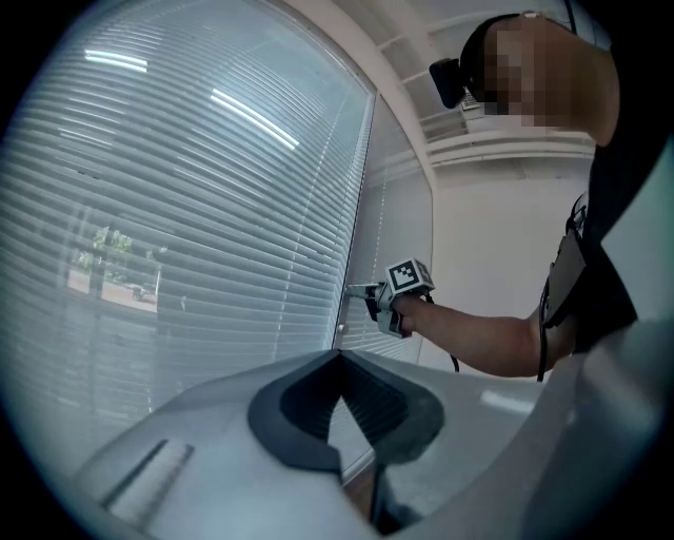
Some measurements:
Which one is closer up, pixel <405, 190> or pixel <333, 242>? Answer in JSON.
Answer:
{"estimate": "pixel <333, 242>"}
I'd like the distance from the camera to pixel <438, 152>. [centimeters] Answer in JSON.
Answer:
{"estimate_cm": 143.6}
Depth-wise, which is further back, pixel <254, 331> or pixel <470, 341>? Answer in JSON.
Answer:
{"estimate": "pixel <254, 331>"}
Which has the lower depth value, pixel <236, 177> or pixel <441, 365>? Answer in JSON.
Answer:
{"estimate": "pixel <236, 177>"}
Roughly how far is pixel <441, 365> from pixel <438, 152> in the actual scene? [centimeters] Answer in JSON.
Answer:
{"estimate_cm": 222.9}
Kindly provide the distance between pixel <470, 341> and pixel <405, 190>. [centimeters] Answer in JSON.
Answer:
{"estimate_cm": 93.3}
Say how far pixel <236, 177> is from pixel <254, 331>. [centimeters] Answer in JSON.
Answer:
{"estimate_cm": 30.2}
